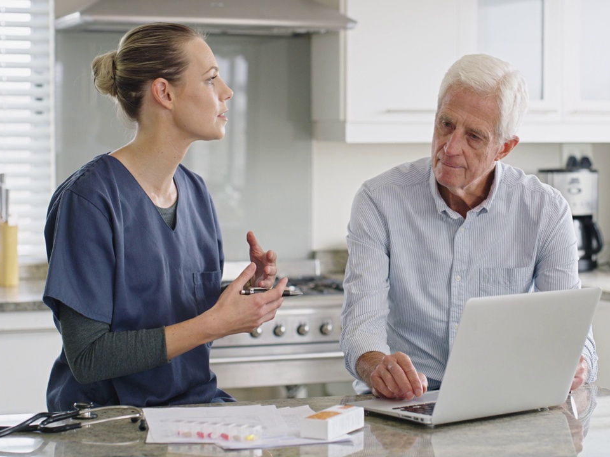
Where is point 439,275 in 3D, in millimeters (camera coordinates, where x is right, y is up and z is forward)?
(303, -107, 1940)

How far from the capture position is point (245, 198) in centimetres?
357

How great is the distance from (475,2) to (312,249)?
118 cm

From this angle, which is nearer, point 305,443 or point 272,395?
point 305,443

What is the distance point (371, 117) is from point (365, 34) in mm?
307

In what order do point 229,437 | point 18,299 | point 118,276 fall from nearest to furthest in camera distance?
point 229,437, point 118,276, point 18,299

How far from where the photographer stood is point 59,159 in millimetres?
3370

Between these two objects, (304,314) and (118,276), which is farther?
(304,314)

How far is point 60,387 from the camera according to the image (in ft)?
5.74

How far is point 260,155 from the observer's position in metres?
3.57

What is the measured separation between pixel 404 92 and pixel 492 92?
1422mm

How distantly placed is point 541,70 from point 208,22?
52.0 inches

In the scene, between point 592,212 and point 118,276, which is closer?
point 118,276

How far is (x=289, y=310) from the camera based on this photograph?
9.89ft

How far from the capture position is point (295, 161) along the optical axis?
3.59 meters

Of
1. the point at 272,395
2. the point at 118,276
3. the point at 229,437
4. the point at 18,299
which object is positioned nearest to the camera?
the point at 229,437

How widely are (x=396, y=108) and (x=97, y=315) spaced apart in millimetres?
1864

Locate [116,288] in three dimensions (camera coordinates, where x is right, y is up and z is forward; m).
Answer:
(-0.36, -0.12, 1.68)

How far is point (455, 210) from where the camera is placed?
1986 mm

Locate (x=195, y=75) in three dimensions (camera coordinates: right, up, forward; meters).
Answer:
(-0.23, 0.32, 1.84)

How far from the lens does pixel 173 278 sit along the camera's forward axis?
1.80 m

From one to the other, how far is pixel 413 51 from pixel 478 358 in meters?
2.05

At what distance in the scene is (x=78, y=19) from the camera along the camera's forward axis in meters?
2.93
